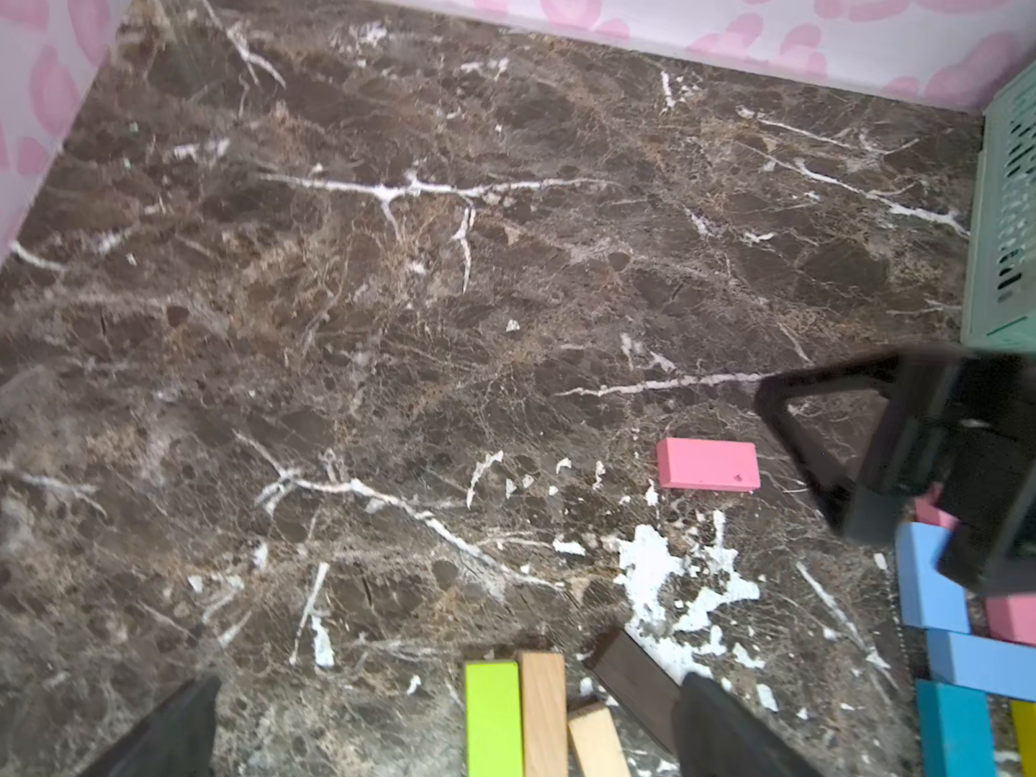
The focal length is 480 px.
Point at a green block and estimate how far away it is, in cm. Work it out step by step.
Pixel: (492, 680)
Edge pixels: (466, 729), (521, 727)
Size in the image = sqrt((521 - 466)^2 + (729 - 727)^2) = 55 px
Actual size ≈ 3.0 cm
Depth = focal length * actual size / size in the image = 480 * 3.0 / 55 = 26.2 cm
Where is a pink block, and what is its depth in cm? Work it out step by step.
Pixel: (698, 464)
Edge pixels: (658, 462), (757, 467)
Size in the image = sqrt((757 - 658)^2 + (467 - 462)^2) = 99 px
Actual size ≈ 6.5 cm
Depth = focal length * actual size / size in the image = 480 * 6.5 / 99 = 31.5 cm
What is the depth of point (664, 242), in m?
0.385
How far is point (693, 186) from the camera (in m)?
0.403
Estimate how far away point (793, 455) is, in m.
0.199
